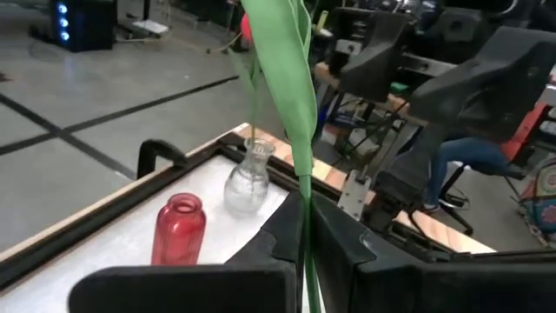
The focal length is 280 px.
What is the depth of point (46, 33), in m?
2.740
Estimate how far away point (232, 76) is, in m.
3.669
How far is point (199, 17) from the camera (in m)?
5.074
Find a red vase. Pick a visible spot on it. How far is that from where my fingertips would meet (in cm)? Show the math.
Where the fingertips would meet: at (307, 208), depth ≈ 11.0 cm
Red vase: at (180, 220), depth ≈ 28.8 cm
Forward = object depth - fingertip depth = 28.8 - 11.0 = 17.8 cm
Right of the fingertips ≈ -11.4 cm
Down from the fingertips ≈ 4.4 cm
Straight-line distance = sqrt(forward^2 + right^2 + down^2) = sqrt(17.8^2 + (-11.4)^2 + 4.4^2) = 21.6 cm
